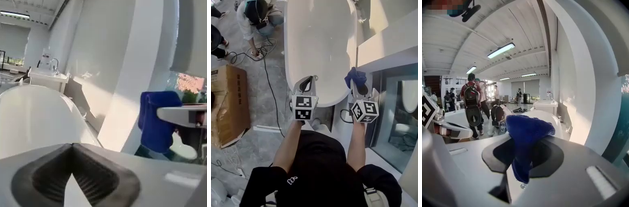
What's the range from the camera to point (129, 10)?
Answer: 73.0 cm.
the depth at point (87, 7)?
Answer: 137.4 cm.
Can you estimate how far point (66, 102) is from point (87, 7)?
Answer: 167.2 cm.
